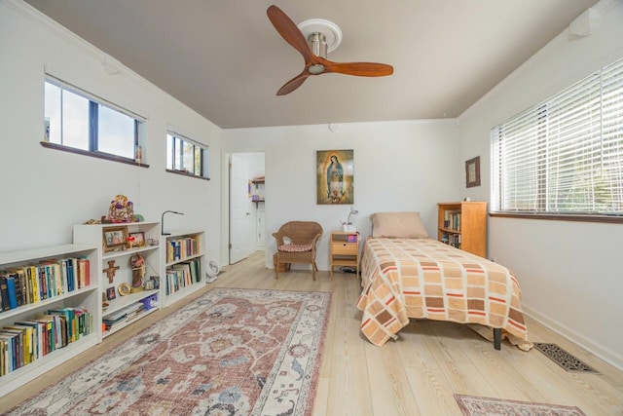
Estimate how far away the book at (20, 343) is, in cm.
146.1
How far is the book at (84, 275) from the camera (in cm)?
179.5
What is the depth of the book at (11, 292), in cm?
140.2
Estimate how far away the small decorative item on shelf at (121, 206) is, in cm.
215.0
